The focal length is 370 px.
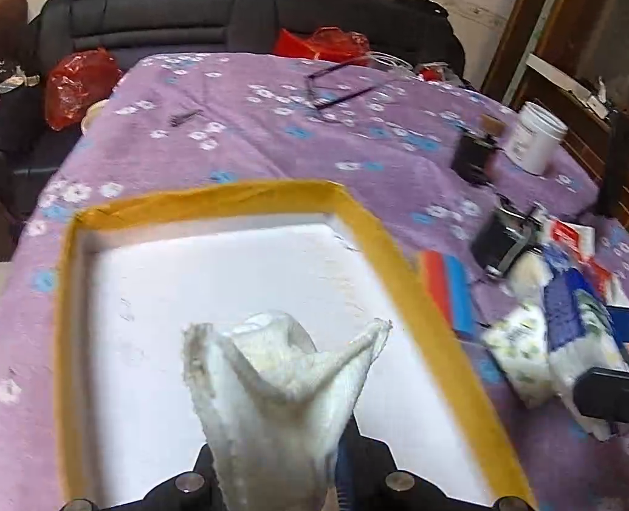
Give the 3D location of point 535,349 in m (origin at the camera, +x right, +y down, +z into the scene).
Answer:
(0.165, 0.063, 0.236)

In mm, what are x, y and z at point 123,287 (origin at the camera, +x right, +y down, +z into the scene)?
(-141, 20, 250)

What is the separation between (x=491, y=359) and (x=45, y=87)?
1.41 metres

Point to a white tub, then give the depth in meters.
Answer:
(536,137), 0.521 meters

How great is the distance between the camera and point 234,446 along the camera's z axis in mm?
68

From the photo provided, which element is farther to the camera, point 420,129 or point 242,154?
point 420,129

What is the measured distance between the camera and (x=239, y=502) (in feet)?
0.22

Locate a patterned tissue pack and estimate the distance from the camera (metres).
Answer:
(521, 353), 0.242 metres

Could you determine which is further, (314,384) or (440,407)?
(440,407)

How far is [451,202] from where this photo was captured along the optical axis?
0.42 metres

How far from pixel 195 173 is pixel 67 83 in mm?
969

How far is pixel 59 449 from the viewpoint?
0.13 metres

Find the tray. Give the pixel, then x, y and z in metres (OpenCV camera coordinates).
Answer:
(442,347), at (0.087, 0.060, 0.236)

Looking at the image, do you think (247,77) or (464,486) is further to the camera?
(247,77)

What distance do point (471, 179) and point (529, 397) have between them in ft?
0.98

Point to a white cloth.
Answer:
(281, 389)

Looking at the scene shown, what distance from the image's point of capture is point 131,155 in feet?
1.18

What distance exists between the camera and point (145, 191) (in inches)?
12.74

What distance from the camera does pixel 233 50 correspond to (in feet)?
4.17

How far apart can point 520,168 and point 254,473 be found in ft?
2.13

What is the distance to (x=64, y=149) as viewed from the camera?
0.89 m
